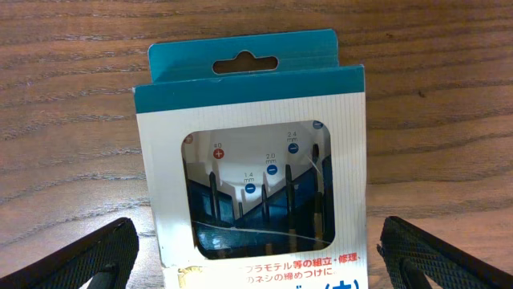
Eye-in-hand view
1. How far must the fingertips go to be at the blue-and-white screwdriver box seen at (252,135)?
(1) 3.8 cm
(2) 7.6 cm
(3) 1.9 cm
(4) 15.4 cm
1
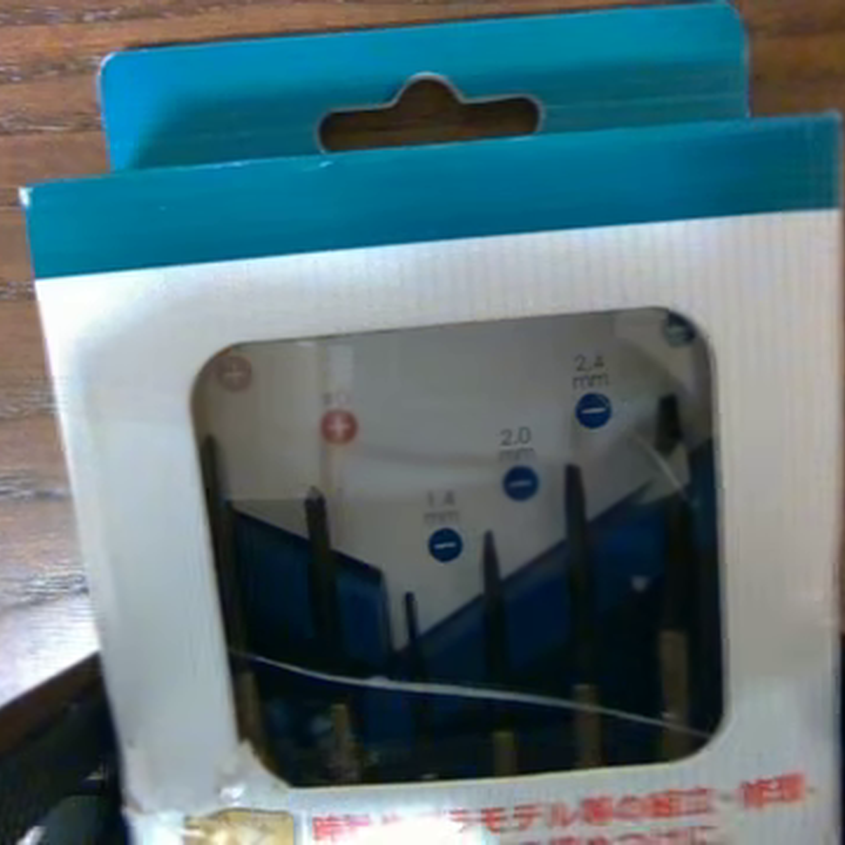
2. How far must the fingertips go to be at the blue-and-white screwdriver box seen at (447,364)?
(1) 2.4 cm
(2) 4.6 cm
2
